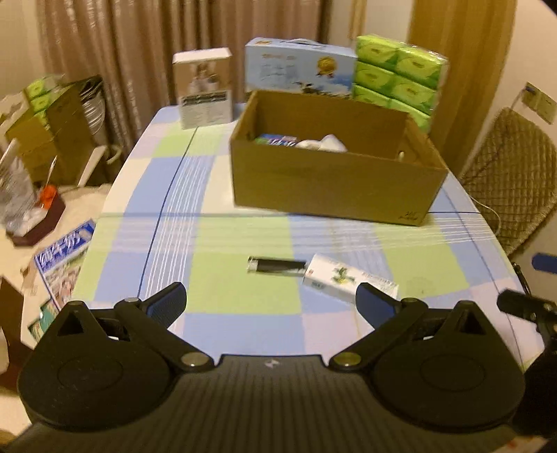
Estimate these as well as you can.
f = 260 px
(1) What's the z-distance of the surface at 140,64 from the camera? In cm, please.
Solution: The camera is 118.6 cm from the surface at 140,64.
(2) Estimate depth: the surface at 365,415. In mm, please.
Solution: Looks like 40 mm.
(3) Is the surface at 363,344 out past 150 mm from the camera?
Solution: No.
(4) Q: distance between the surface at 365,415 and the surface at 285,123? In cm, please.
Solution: ~54.2 cm
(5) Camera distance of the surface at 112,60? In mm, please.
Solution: Estimated at 1067 mm.
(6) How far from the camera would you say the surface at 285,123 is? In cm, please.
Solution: Roughly 52.3 cm.
